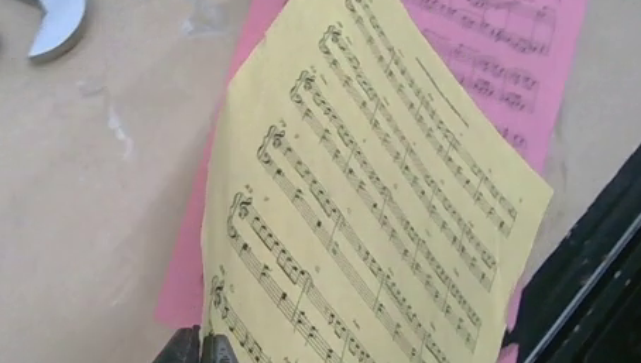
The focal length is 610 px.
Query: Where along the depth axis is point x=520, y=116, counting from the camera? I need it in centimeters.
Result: 41.3
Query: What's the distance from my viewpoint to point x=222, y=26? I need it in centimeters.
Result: 35.6
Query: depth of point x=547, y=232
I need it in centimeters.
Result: 40.1
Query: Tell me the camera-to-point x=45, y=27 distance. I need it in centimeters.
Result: 30.7
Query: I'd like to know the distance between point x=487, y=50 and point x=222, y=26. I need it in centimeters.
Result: 17.2
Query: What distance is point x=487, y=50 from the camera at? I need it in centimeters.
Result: 41.6
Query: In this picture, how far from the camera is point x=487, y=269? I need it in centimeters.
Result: 36.6
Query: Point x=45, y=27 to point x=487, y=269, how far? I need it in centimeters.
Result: 27.8
